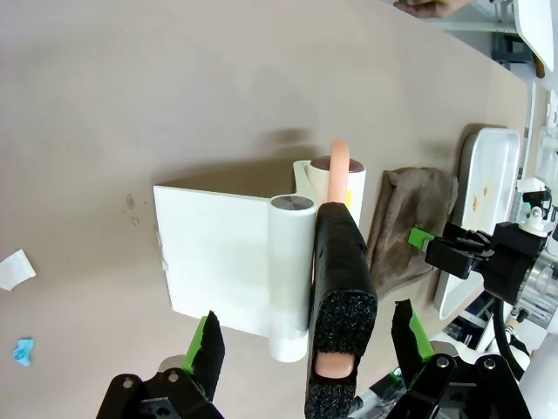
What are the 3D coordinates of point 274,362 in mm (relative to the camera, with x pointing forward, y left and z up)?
(338, 13, -155)

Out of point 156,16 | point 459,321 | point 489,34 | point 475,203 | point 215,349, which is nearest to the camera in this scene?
point 215,349

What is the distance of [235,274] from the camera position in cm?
19.8

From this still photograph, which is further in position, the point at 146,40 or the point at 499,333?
the point at 499,333

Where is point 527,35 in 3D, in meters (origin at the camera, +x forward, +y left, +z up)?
(0.527, -0.626, 0.495)

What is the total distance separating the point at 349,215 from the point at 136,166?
0.448ft

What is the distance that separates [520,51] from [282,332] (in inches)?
151.26

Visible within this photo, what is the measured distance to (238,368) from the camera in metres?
0.31

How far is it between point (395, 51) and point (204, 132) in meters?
0.22

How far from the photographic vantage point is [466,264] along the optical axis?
28.9 cm

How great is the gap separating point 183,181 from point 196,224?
0.04m

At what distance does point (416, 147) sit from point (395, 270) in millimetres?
161

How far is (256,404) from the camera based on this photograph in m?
0.35

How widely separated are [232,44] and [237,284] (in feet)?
0.54

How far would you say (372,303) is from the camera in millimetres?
103

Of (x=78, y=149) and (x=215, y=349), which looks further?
(x=78, y=149)

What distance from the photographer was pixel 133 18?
149 millimetres

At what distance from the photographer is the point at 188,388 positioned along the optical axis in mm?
85

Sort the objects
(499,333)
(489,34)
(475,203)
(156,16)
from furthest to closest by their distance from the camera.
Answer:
(489,34), (475,203), (499,333), (156,16)

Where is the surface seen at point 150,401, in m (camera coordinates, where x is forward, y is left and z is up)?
(0.084, 0.043, -0.056)

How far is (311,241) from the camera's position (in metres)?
0.16

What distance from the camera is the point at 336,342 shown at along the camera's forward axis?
111 mm

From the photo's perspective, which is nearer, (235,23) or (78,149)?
(78,149)
